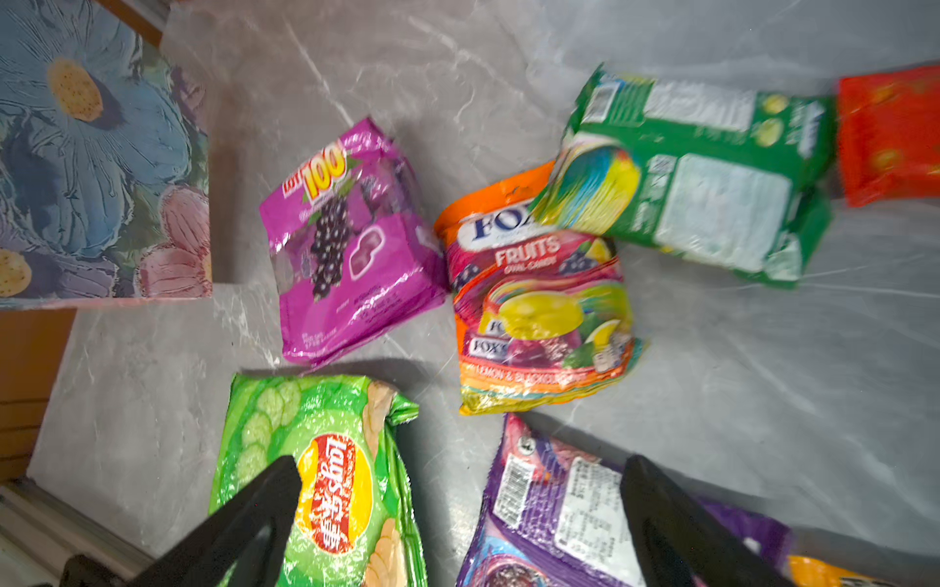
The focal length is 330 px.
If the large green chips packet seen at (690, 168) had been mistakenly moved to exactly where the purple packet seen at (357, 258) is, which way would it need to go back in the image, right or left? right
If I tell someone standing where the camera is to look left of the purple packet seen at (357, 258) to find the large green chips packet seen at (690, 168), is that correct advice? no
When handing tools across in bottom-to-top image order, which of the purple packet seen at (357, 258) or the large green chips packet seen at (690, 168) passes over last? the large green chips packet
